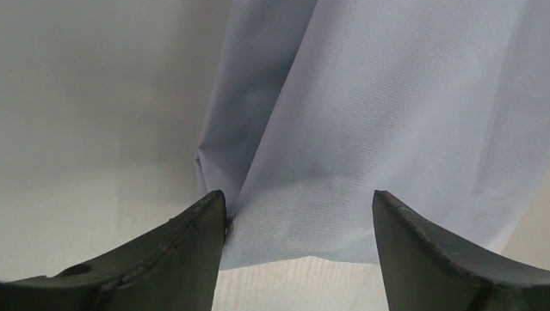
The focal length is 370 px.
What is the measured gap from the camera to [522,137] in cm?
23.7

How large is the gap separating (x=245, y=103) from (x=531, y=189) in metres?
0.216

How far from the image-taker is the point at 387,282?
0.394 ft

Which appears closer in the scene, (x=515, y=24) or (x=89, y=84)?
(x=89, y=84)

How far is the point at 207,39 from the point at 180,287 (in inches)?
4.08

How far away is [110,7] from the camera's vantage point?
140 mm

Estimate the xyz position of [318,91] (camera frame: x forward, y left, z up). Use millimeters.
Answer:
(136, -16, 24)

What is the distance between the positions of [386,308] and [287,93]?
187 mm

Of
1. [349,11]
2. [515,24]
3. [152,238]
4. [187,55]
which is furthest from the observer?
[515,24]

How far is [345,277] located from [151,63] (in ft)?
0.539

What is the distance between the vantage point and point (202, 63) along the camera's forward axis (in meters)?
0.159

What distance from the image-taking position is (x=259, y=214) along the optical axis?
0.139 metres

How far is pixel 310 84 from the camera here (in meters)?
0.135

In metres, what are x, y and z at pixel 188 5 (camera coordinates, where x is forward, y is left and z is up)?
(0.151, 0.035, 0.060)

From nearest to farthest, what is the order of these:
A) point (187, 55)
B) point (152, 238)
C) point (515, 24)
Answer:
1. point (152, 238)
2. point (187, 55)
3. point (515, 24)

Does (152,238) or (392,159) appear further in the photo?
(392,159)

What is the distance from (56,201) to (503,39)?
0.844 feet

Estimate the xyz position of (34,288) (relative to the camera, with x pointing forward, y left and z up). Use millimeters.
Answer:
(45, 28, -15)

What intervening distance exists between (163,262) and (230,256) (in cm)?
6.1

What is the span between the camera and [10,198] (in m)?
0.144

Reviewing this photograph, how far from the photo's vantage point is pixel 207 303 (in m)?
0.118

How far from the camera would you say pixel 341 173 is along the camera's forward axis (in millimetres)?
151

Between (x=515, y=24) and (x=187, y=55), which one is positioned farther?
(x=515, y=24)
